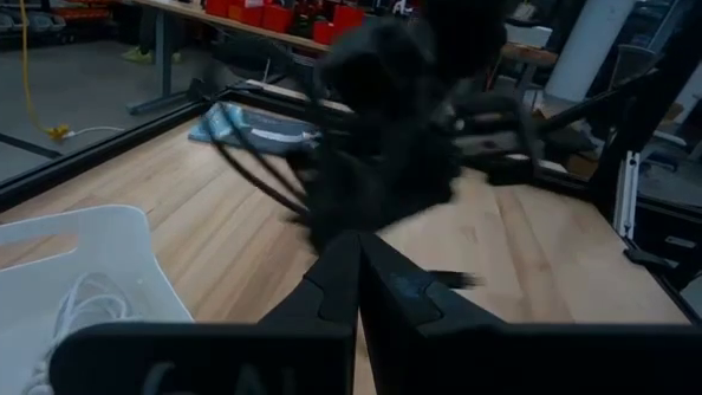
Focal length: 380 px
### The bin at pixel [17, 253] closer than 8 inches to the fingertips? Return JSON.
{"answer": false}

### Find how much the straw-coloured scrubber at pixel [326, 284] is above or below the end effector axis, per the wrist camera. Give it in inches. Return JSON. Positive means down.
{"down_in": null}

